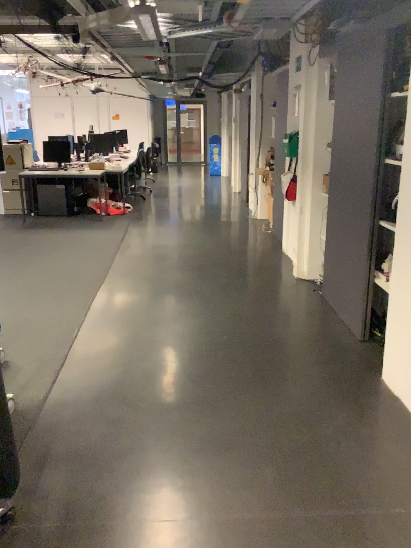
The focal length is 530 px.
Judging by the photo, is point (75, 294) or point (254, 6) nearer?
point (254, 6)

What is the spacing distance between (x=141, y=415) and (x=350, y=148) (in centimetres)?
245

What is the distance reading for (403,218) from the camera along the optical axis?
9.11 feet

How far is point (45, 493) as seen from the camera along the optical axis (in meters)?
2.25

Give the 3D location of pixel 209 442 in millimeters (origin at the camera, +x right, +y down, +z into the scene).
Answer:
(18, 820, 2607)

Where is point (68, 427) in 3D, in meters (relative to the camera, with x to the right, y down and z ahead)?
(-0.70, 0.78, 2.73)

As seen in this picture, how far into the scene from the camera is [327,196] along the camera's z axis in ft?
14.8

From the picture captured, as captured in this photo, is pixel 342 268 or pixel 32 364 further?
pixel 342 268

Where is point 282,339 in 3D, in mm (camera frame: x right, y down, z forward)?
(546, 466, 3807)

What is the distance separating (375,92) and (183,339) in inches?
81.3

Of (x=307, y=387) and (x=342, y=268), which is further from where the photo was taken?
(x=342, y=268)

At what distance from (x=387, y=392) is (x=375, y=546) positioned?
3.81 ft

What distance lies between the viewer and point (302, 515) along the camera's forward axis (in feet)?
6.99

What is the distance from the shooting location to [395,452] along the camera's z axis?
2.50 meters

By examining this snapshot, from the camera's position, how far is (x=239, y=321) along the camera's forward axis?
413 cm

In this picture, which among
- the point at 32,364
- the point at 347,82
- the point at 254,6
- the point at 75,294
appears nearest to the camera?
the point at 254,6

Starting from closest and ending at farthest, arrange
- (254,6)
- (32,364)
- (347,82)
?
(254,6) < (32,364) < (347,82)

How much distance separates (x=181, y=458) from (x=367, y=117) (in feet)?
7.80

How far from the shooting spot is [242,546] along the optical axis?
199 cm

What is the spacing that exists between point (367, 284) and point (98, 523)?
2.31 metres

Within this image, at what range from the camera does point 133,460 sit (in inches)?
97.5

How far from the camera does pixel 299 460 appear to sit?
8.07 ft

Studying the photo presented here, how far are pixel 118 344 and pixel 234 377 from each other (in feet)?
3.02
